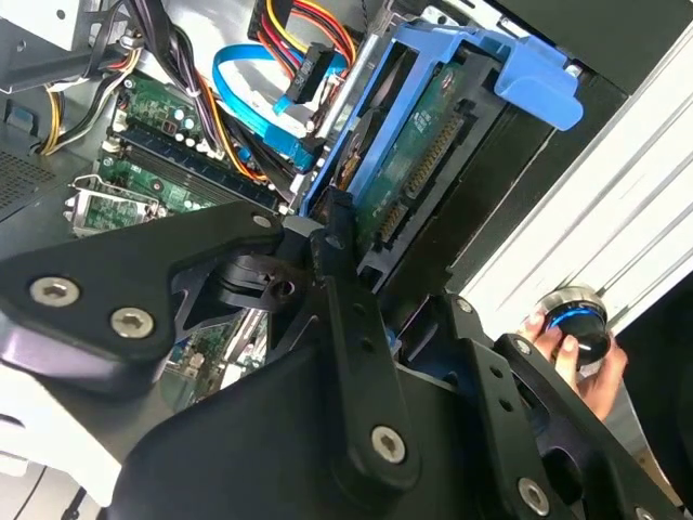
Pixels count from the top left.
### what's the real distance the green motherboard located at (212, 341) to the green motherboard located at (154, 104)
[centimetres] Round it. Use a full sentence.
Taking depth into account, the green motherboard located at (212, 341) and the green motherboard located at (154, 104) are 24 cm apart.

